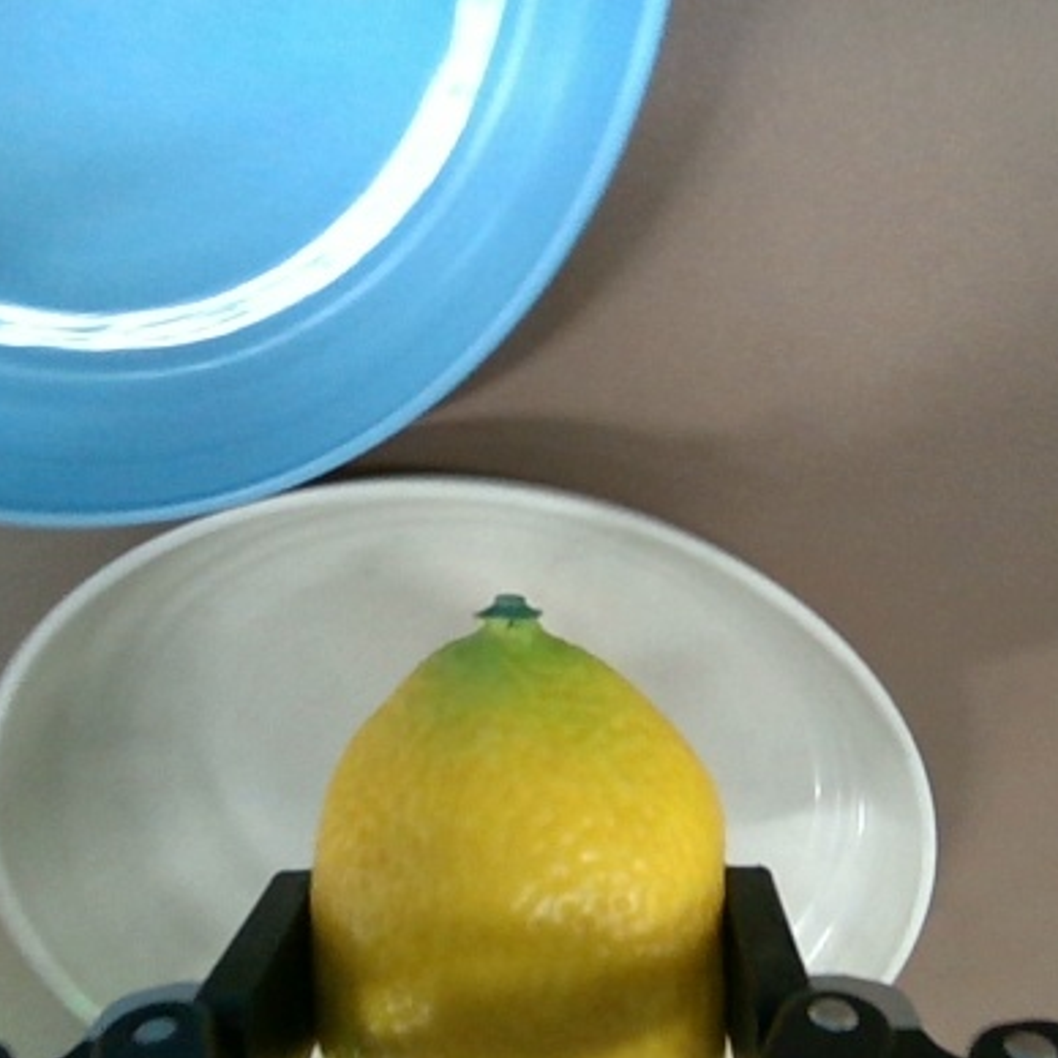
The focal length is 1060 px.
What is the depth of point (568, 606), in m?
0.20
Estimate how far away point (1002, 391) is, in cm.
19.1
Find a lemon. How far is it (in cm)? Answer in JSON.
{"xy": [522, 827], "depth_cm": 13.2}
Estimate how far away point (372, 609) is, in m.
0.20
